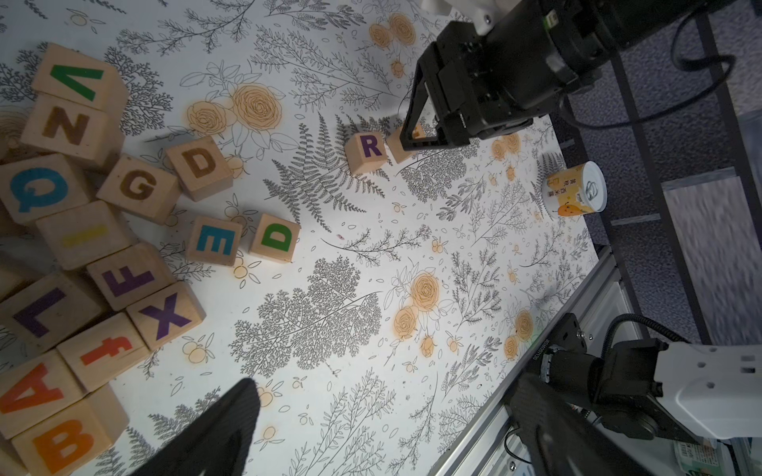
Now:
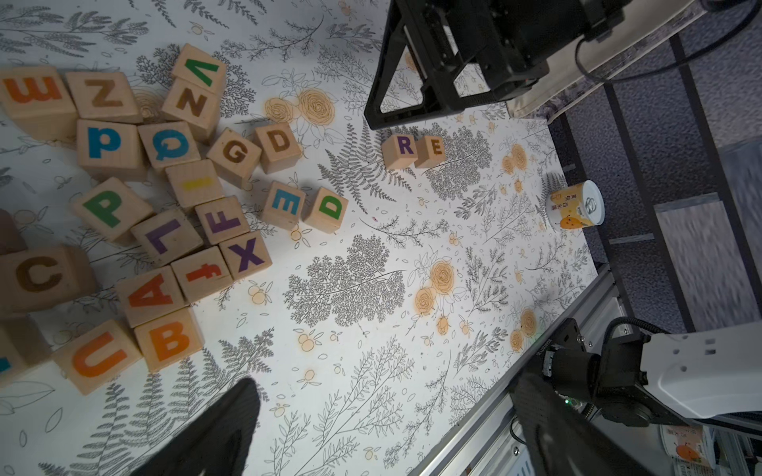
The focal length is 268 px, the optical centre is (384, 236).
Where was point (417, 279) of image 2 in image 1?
[395, 298]
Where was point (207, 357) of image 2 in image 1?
[134, 438]
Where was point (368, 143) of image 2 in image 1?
[327, 145]
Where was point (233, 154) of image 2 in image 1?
[136, 188]
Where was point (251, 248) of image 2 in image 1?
[172, 307]
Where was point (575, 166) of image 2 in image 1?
[574, 142]
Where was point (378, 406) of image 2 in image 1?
[355, 451]
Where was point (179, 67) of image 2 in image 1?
[42, 78]
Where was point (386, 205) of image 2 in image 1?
[354, 218]
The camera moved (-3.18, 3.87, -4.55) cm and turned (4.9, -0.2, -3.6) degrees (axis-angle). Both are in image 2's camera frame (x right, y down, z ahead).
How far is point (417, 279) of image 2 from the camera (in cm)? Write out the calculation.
Match in image 1: (395, 298)
Lens distortion: small
With the camera's turn undone = (395, 298) rotated by (-4.9, 0.2, 3.6) degrees = (391, 323)
Shift in y = 323 − 279 = 44 px
Pixels from centre = 323 − 236 = 87 px
Depth = (focal length × move down − pixels from centre × move ahead) ÷ shift = (268 × 3.87 − 87 × (-4.55)) ÷ 44 = (1037.16 − (-395.85)) ÷ 44 = 1433.01 ÷ 44 = 32.6 cm
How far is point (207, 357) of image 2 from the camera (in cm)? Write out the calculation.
Match in image 1: (134, 438)
Lens distortion: small, but non-square pixels can throw off triangulation
Estimated depth ≈ 20.8 cm
